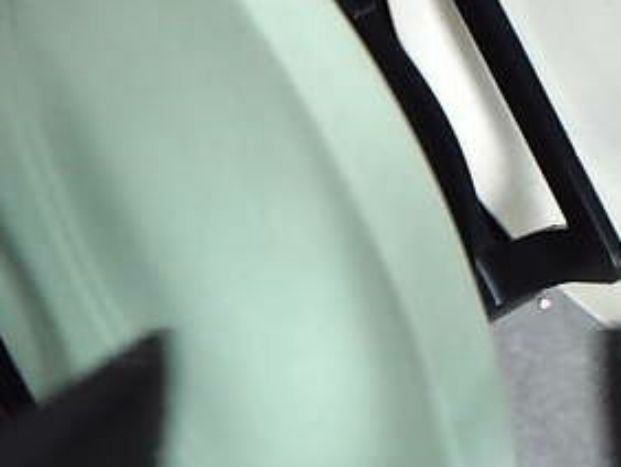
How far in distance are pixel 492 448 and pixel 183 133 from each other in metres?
0.092

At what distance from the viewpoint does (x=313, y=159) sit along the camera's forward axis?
0.477ft

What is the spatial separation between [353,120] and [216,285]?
0.312ft

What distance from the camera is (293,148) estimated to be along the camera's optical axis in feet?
0.514

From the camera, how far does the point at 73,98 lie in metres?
0.222

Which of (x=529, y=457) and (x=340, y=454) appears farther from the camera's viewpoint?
(x=529, y=457)

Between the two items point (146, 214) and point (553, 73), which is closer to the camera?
point (146, 214)

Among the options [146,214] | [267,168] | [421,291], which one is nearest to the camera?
[421,291]

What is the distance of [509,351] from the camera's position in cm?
31.1

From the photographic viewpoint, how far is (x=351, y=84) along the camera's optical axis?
121 mm

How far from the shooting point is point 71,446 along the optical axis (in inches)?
4.06

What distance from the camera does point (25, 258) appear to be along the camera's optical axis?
26.0 centimetres

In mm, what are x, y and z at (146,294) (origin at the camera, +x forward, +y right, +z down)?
(236, -38, 14)

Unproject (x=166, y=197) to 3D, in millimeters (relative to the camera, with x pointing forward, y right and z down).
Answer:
(209, -30, -8)

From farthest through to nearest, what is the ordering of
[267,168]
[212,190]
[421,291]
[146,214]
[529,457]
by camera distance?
[529,457] > [146,214] > [212,190] > [267,168] > [421,291]

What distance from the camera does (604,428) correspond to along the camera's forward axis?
31.2 centimetres

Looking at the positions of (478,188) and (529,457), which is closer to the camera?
(478,188)

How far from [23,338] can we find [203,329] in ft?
0.220

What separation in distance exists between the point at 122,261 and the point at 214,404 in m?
0.042

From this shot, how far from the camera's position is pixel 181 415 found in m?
0.241

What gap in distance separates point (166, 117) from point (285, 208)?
3.8 cm

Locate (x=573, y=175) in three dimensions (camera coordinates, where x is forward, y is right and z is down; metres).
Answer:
(0.226, 0.060, -0.013)

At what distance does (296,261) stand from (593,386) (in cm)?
16.9
